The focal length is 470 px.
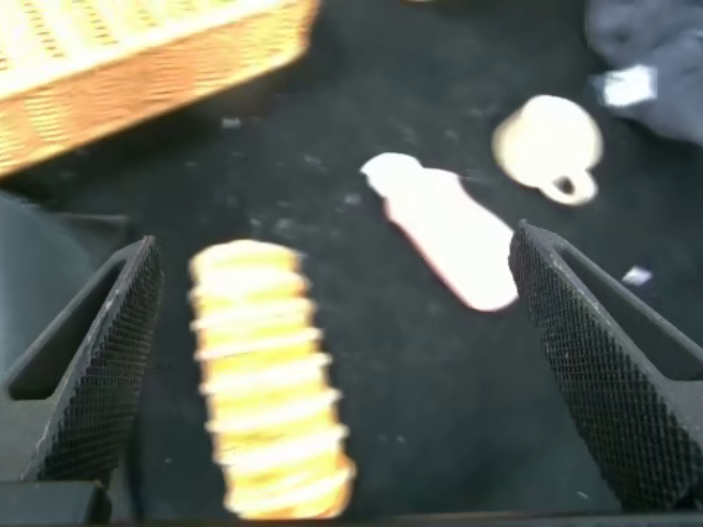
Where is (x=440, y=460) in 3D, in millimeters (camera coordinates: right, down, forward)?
(51, 115, 283)

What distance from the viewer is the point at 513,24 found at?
41.4 cm

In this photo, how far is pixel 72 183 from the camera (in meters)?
0.245

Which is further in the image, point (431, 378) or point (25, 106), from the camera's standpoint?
point (431, 378)

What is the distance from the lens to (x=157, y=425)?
0.755 ft

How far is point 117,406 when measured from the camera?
9.0cm

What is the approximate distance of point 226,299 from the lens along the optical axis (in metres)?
0.227

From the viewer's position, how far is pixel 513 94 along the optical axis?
39.0 centimetres

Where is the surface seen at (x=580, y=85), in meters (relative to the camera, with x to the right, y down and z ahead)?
(0.192, -0.151, 0.422)

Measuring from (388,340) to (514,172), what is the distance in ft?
0.535

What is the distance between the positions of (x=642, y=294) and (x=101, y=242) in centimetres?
37.9

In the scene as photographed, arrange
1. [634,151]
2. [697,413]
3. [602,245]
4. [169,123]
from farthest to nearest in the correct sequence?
[634,151] > [602,245] > [169,123] > [697,413]

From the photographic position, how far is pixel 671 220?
16.39 inches

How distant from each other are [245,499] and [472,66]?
0.344 m

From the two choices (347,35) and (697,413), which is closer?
(697,413)

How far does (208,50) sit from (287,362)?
0.173 meters

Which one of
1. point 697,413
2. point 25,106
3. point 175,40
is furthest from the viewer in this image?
point 175,40

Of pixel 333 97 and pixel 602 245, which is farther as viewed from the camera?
pixel 602 245

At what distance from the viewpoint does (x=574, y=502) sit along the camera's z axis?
30.8cm

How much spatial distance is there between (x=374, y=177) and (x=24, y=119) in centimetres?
19.5

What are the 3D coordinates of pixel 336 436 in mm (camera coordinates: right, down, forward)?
(-8, 84, 229)

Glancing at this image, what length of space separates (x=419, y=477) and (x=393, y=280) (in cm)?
11.6

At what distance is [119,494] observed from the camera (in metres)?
0.215
